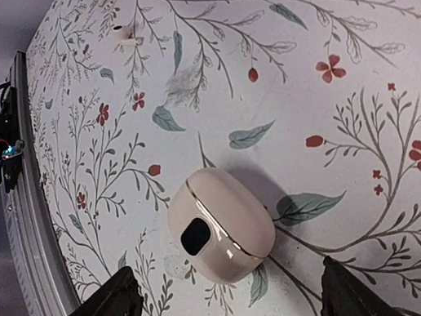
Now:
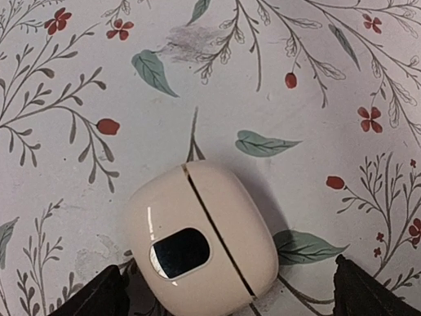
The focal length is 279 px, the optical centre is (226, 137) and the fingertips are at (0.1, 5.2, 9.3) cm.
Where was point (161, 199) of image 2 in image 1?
[179, 205]
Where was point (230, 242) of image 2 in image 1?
[221, 219]
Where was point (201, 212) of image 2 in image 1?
[198, 205]
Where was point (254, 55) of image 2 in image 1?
[222, 71]
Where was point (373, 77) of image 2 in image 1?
[322, 27]
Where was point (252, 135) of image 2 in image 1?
[238, 133]
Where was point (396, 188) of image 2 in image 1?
[379, 119]
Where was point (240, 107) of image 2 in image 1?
[224, 116]
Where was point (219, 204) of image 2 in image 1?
[209, 195]
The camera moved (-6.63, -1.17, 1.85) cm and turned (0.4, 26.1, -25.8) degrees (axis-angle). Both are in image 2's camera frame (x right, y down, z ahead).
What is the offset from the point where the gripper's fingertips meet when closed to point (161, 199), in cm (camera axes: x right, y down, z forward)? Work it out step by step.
In image 1: (179, 205)
Lens distortion: small
Without the rotation = (179, 205) rotated by (-0.4, -26.1, 25.8) degrees = (-5, 157)
Parallax in x = -5 − 161 = -166 px
Pixels from centre = -5 − 226 = -231 px
Depth = (focal length × move right − pixels from centre × move ahead) ÷ parallax = (279 × (-6.63) − (-231) × 1.85) ÷ (-166) = (-1849.77 − (-427.35)) ÷ (-166) = -1422.42 ÷ (-166) = 8.6 cm
Right of the camera = (x − centre x) × depth ÷ focal length = (161 − 226) × 8.6 ÷ 279 = -2.0 cm
Down from the camera = (y − centre y) × depth ÷ focal length = (199 − 137) × 8.6 ÷ 279 = 1.9 cm
From the fingertips = (right, down, depth) − fingertips = (-2.0, 1.9, 8.6) − (0.1, 5.2, 9.3) = (-2.1, -3.3, -0.7) cm
Between the fingers? no
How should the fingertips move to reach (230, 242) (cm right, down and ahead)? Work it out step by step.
In image 1: (221, 219)
Lens distortion: small
Without the rotation = (221, 219) rotated by (-0.4, -26.1, 25.8) degrees = (43, 190)
Parallax in x = 43 − 230 = -187 px
Pixels from centre = 43 − 226 = -183 px
Depth = (focal length × move right − pixels from centre × move ahead) ÷ parallax = (279 × (-6.63) − (-183) × 1.85) ÷ (-187) = (-1849.77 − (-338.55)) ÷ (-187) = -1511.22 ÷ (-187) = 8.1 cm
Right of the camera ≈ 0.1 cm
Down from the camera ≈ 3.2 cm
From the fingertips = (right, down, depth) − fingertips = (0.1, 3.2, 8.1) − (0.1, 5.2, 9.3) = (0.0, -2.0, -1.2) cm
Between the fingers? no
